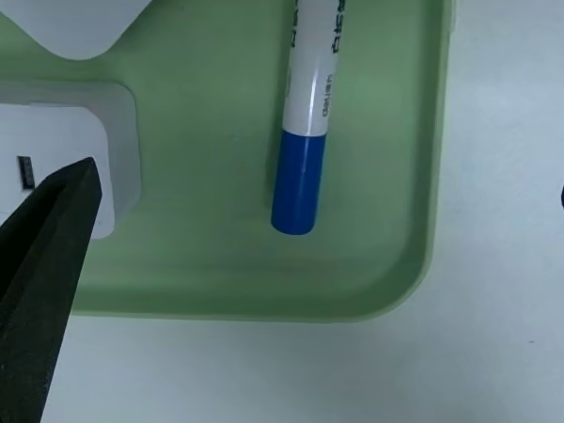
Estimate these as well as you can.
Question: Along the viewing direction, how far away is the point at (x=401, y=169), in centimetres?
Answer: Roughly 22.5 cm.

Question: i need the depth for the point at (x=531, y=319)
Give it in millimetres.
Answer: Around 250 mm.

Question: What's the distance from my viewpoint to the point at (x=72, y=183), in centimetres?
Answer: I'd estimate 10.8 cm.

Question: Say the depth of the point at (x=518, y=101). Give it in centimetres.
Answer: It's 21.2 cm away.

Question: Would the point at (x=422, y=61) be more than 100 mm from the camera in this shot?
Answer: Yes.

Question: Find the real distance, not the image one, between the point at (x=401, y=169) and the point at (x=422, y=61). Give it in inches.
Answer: It's about 1.6 in.

